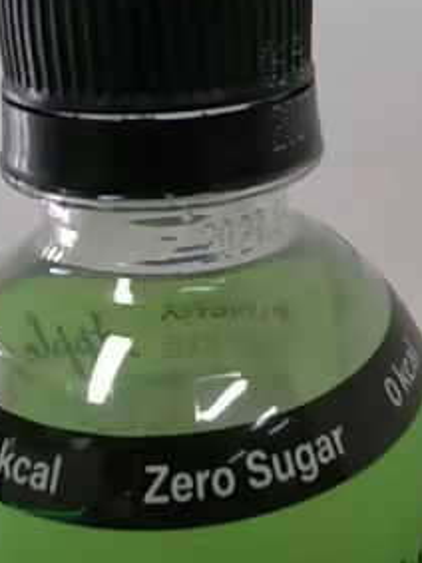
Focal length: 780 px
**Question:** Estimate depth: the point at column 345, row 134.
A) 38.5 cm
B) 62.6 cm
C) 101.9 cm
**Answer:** A

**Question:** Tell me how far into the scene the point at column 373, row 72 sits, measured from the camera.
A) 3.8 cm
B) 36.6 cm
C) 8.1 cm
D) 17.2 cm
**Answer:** B

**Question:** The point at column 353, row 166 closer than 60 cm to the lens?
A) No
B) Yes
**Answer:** B

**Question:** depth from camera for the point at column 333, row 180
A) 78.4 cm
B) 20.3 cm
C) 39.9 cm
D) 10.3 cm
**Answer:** C

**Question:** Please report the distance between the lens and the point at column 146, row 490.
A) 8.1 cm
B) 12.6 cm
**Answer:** A

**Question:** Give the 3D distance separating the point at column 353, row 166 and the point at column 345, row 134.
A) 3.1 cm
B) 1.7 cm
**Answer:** B

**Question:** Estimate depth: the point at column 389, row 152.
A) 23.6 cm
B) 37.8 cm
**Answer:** B

